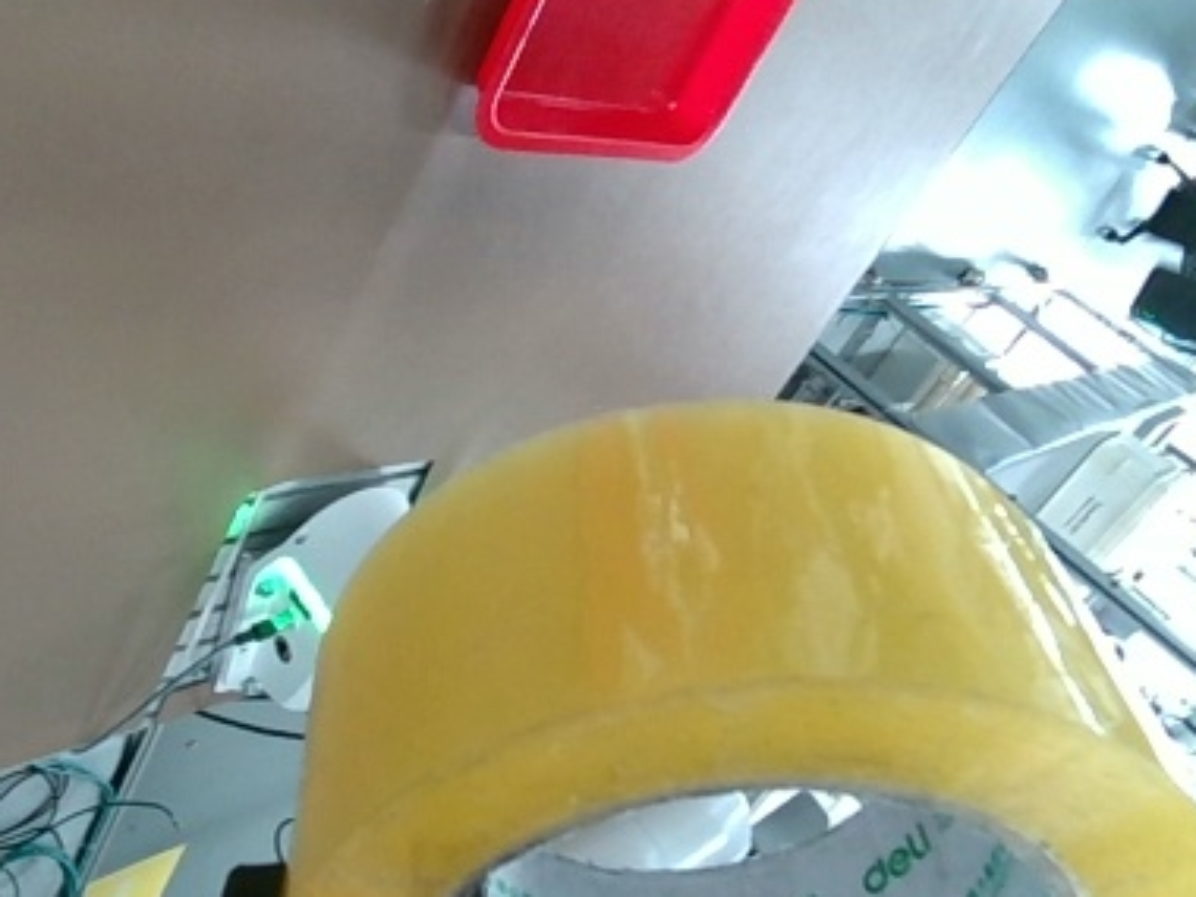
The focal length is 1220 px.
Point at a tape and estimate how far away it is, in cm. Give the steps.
Pixel: (665, 602)
Edges: (308, 773), (1189, 796)
Apparent span = √((1189 − 308)² + (796 − 773)²) = 881 px
Physical span ≈ 8.8 cm
Distance = focal length × physical span / apparent span = 1220 × 8.8 / 881 = 12.2 cm
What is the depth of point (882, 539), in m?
0.12
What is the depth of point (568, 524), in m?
0.13
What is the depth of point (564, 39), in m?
0.79
